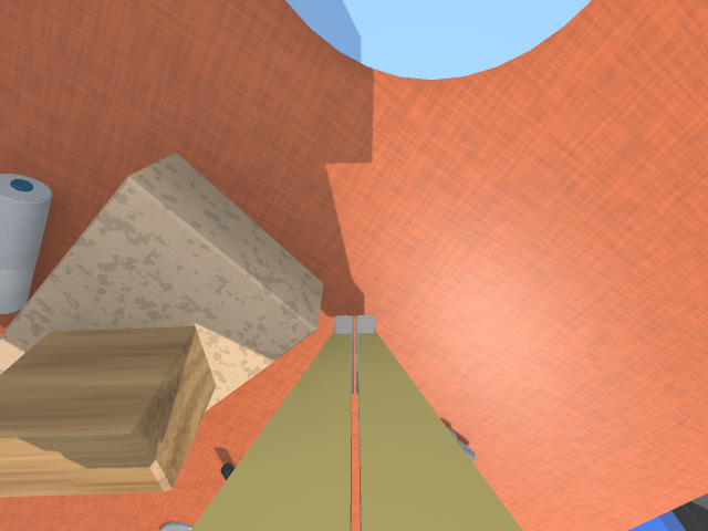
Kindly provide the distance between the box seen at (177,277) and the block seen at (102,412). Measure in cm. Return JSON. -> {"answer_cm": 4}
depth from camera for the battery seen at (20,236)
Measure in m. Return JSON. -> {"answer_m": 0.11}
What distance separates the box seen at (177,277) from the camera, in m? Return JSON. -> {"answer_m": 0.10}
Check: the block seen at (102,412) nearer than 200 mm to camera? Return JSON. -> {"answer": true}
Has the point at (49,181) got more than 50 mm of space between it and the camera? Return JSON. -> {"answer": true}
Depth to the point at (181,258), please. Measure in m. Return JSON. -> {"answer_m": 0.09}
